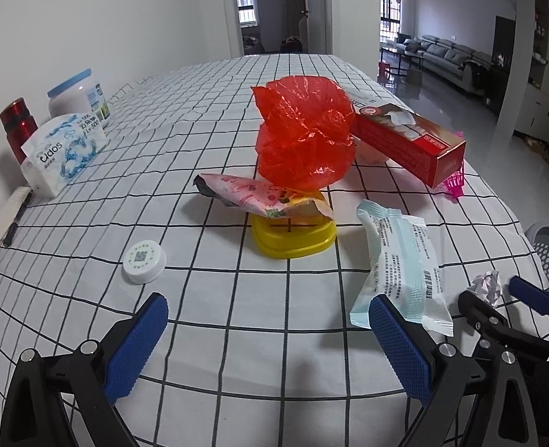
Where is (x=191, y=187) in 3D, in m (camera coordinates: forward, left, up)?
(0.267, 0.092, 0.041)

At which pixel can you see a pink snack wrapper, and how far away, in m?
(261,195), 0.198 m

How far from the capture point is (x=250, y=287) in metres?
0.179

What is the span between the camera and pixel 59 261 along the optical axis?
0.661ft

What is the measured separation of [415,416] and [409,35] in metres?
7.632

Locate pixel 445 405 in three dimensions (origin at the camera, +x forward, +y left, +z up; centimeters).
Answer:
(4.0, -4.4, -4.6)

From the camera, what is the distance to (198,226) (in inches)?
8.85

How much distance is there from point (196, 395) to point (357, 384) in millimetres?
100

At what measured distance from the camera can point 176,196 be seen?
258 mm

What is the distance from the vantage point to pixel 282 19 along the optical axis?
13.451 ft

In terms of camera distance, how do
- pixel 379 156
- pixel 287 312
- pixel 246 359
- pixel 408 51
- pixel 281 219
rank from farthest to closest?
pixel 408 51, pixel 379 156, pixel 281 219, pixel 287 312, pixel 246 359

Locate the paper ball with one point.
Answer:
(486,285)

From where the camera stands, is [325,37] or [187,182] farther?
[325,37]

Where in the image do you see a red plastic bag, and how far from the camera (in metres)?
[304,135], 0.172 metres

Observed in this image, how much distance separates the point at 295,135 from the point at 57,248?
0.961 feet

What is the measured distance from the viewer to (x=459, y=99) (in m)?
2.757

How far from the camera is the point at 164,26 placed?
95.6 cm

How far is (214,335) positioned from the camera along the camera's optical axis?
0.503 feet

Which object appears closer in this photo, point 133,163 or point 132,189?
point 132,189

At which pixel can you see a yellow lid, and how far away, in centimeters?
(293, 238), 18.8 centimeters

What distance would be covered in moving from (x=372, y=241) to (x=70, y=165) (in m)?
0.448
